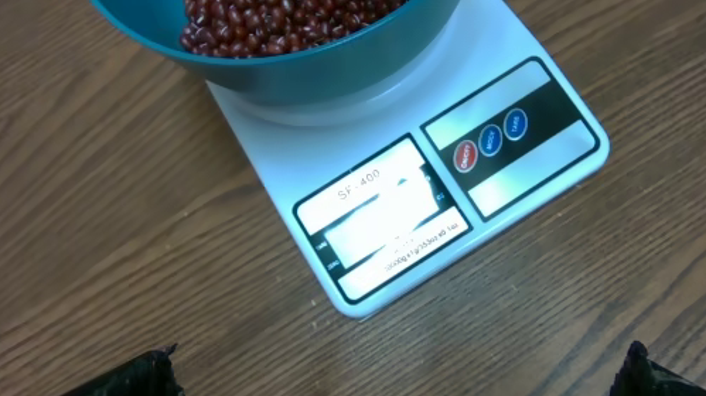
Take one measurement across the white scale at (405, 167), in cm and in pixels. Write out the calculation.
Real size ≈ 15.1 cm
Edges: (277, 208), (541, 45)
Size in the image = √((541 - 277)² + (208 - 45)²) = 310 px
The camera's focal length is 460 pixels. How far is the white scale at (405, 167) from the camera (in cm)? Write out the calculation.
Depth = focal length × real size / size in the image = 460 × 15.1 / 310 = 22.4 cm
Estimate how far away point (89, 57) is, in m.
0.280
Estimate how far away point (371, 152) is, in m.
0.221
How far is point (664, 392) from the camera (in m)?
0.081
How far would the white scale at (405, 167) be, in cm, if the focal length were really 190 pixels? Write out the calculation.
Depth = focal length × real size / size in the image = 190 × 15.1 / 310 = 9.3 cm
